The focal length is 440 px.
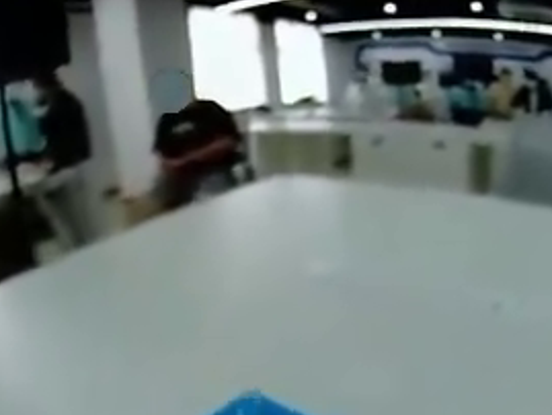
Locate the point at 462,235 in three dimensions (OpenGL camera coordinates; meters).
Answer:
(0.318, -0.035, -0.693)

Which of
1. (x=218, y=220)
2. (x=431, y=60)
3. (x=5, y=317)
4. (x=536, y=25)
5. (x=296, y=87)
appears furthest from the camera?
(x=296, y=87)

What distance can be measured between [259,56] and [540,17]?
3.469 metres

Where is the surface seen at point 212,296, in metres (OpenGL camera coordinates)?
(-0.078, -0.109, -0.520)

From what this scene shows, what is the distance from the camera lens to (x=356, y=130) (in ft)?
8.944

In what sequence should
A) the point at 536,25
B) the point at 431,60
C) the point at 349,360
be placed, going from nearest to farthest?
the point at 349,360, the point at 536,25, the point at 431,60

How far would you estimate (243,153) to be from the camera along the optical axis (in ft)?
7.914

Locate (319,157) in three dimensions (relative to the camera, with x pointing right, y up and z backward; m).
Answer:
(0.314, 0.372, -3.158)

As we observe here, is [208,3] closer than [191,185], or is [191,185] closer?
[191,185]

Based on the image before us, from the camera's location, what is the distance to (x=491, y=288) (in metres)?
0.496

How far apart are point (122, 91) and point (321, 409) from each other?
3.868 m

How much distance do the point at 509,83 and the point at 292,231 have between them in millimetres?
4776

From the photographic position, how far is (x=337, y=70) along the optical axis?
5.717 m

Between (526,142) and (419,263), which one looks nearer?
(419,263)

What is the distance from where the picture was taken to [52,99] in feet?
7.041

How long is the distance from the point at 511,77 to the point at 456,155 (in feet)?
9.514

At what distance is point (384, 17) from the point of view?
16.933 feet

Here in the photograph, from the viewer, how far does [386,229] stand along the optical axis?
742 millimetres

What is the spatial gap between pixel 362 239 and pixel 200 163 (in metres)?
1.695

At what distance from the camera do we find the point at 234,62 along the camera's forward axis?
4957 mm

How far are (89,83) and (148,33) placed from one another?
35.45 inches

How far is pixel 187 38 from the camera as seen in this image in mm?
3870

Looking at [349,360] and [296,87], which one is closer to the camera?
[349,360]
